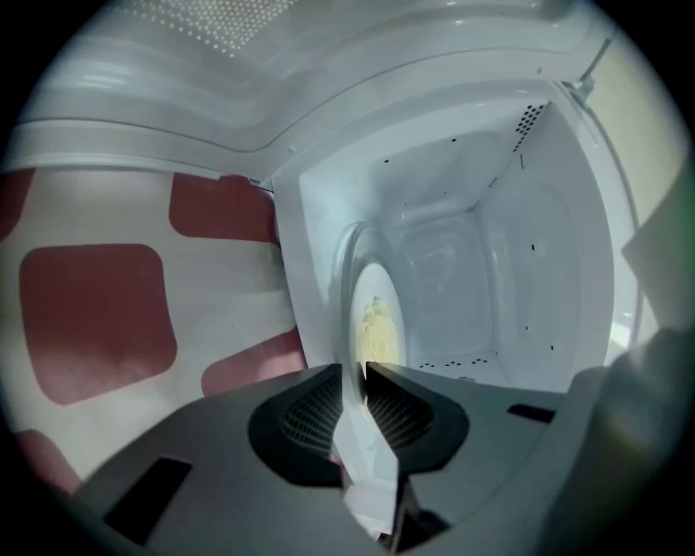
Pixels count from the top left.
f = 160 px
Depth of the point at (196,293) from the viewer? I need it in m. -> 0.080 meters
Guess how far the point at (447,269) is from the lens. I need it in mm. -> 283 millimeters
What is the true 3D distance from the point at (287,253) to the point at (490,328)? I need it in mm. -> 364 millimeters
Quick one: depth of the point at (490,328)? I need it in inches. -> 10.0 inches
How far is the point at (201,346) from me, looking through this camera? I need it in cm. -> 7.8 centimeters
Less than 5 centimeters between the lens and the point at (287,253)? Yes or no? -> no
